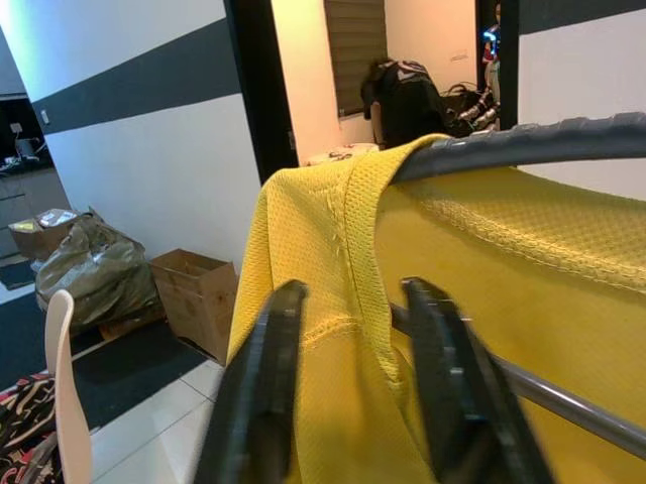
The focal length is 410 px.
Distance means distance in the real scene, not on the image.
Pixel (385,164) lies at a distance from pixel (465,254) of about 32mm.
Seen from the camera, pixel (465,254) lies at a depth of 109mm.
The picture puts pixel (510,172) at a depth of 104mm.
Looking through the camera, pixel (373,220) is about 108mm away.
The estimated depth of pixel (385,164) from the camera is 107mm.
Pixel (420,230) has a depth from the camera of 112mm.
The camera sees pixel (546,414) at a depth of 111mm.
